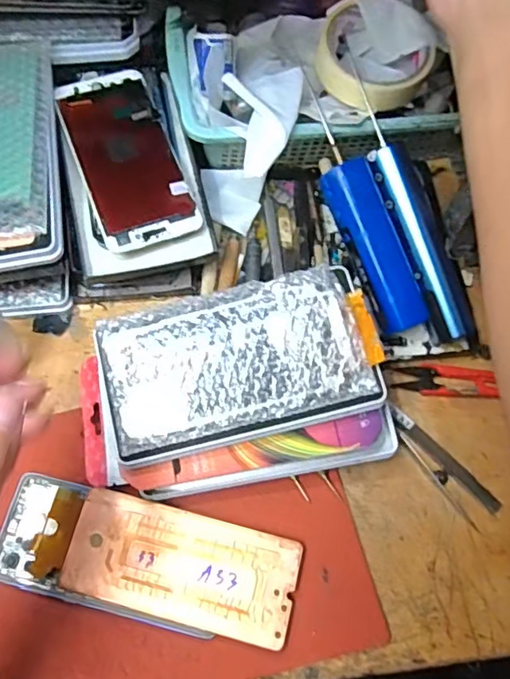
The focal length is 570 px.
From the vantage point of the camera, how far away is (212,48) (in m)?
0.428

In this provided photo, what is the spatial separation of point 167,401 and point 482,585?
0.247 meters

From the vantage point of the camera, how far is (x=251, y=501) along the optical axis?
399mm

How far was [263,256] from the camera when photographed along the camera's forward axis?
1.548 feet

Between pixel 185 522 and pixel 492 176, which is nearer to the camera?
pixel 492 176

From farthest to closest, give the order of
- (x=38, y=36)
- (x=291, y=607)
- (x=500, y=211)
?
(x=38, y=36)
(x=291, y=607)
(x=500, y=211)

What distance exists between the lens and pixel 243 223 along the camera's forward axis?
1.557ft

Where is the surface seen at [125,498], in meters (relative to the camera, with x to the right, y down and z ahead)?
(-0.090, 0.111, 0.386)

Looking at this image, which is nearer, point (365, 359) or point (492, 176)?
point (492, 176)

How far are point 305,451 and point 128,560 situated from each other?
139mm

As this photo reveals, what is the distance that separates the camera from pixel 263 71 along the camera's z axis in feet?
1.485

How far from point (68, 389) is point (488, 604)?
1.096 feet

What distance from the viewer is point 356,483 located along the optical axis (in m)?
0.415

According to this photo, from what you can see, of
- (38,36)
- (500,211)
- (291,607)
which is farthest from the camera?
(38,36)

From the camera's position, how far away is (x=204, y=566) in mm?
372

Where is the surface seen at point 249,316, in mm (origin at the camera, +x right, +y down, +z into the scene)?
(-4, -15, 375)

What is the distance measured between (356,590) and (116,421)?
19.7 centimetres

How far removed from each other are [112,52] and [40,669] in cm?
45.5

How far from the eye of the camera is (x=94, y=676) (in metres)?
0.351

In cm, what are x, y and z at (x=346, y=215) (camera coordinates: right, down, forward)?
(6.8, -9.2, 43.0)

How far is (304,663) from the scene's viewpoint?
362mm

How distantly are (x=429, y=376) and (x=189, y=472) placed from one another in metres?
0.200

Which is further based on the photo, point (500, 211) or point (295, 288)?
point (295, 288)
